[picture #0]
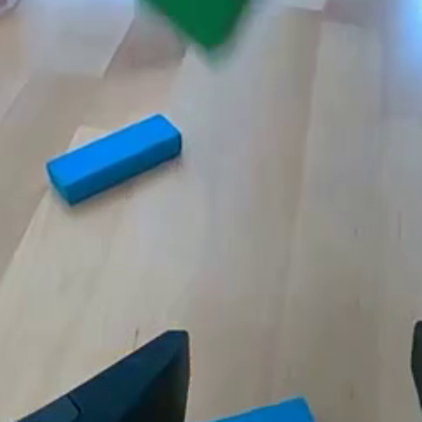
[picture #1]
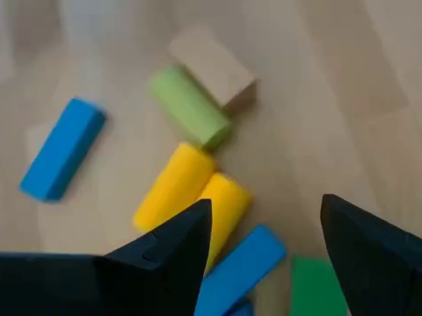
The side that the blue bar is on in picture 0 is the left.
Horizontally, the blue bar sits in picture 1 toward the left.
